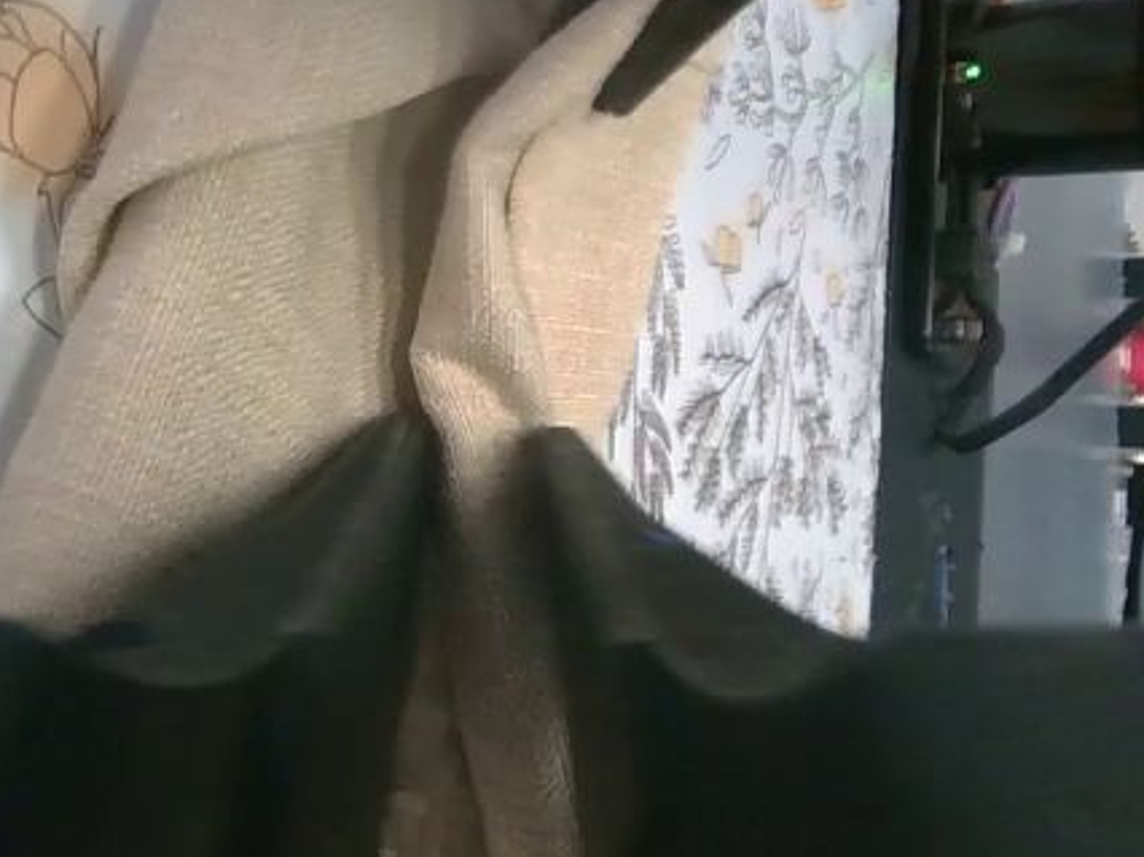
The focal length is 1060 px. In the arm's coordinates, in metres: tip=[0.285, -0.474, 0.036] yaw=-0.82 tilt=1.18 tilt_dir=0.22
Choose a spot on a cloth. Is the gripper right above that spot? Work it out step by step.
Cloth: at (358, 208)
Where the gripper would land: (397, 440)
Offset right in the picture ~ -0.021 m
Offset up in the picture ~ 0.032 m
Picture right, in the arm's axes = (cos(yaw), sin(yaw)) = (cos(-0.82), sin(-0.82)) = (0.682, -0.731)
Picture up, in the arm's axes = (-sin(yaw), cos(yaw)) = (0.731, 0.682)
Move = offset right * picture right + offset up * picture up = -0.021 * (0.682, -0.731) + 0.032 * (0.731, 0.682) = (0.009, 0.037) m
Goal = tip + move = (0.285, -0.474) + (0.009, 0.037) = (0.294, -0.437) m
Length of the move = sqrt(0.009**2 + 0.037**2) = 0.038 m
Lined up (within 0.02 m)? 0.038 >= 0.02, so no
